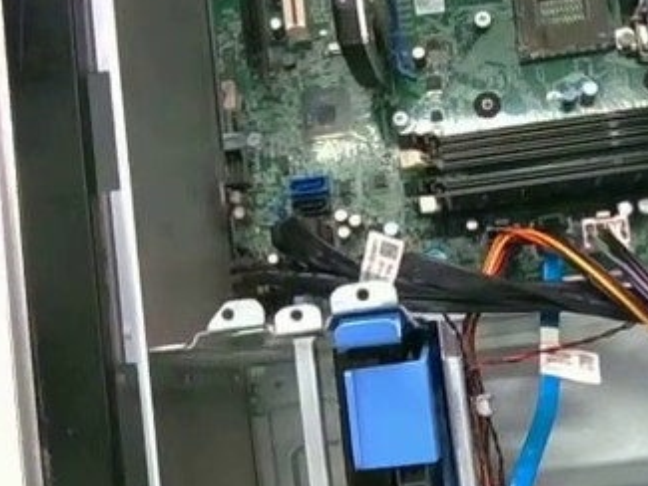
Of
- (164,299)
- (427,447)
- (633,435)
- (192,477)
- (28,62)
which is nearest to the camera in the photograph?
(427,447)

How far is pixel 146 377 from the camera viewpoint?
206 millimetres

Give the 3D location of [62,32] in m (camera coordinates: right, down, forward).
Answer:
(-0.066, -0.053, 0.218)

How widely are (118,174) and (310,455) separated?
0.088 meters

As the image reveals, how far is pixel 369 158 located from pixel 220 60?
8.4 centimetres

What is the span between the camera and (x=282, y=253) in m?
0.353

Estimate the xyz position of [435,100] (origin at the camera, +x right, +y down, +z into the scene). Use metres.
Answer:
(0.051, -0.063, 0.359)

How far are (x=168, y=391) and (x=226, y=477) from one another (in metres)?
0.061

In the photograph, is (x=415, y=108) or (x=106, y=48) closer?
(x=106, y=48)

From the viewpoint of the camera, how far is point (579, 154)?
0.332 meters

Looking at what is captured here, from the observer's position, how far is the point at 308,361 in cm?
21.0

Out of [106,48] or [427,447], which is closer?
[427,447]

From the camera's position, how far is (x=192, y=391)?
298 mm

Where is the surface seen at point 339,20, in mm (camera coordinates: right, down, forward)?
(7, -81, 301)

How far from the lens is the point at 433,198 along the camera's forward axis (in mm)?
327

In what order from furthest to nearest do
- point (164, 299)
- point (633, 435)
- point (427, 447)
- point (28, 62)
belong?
point (633, 435) → point (164, 299) → point (28, 62) → point (427, 447)

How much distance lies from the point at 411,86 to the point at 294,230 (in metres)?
0.099

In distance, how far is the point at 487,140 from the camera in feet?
1.123

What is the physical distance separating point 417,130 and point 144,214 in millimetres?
145

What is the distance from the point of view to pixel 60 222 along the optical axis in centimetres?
21.0

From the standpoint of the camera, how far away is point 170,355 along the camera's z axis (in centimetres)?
22.3

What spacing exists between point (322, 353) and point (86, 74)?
95 mm

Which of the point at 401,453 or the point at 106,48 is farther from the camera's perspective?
the point at 106,48
